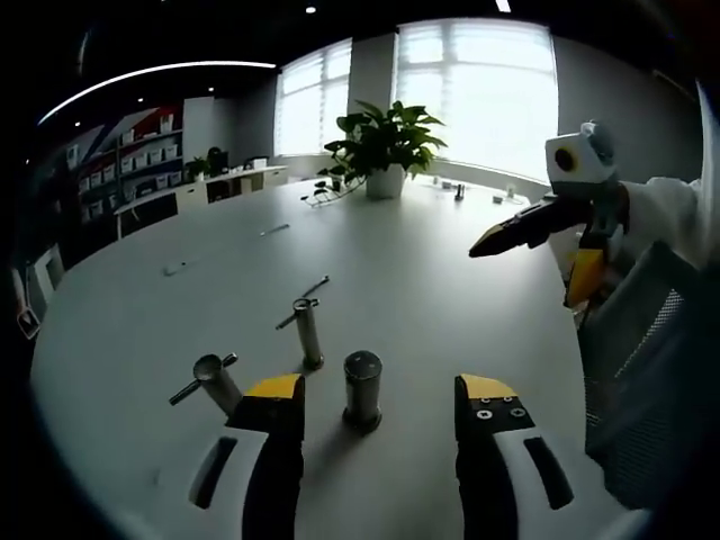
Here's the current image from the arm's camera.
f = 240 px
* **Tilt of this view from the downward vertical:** 62°
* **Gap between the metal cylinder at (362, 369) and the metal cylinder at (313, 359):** 5.2 cm
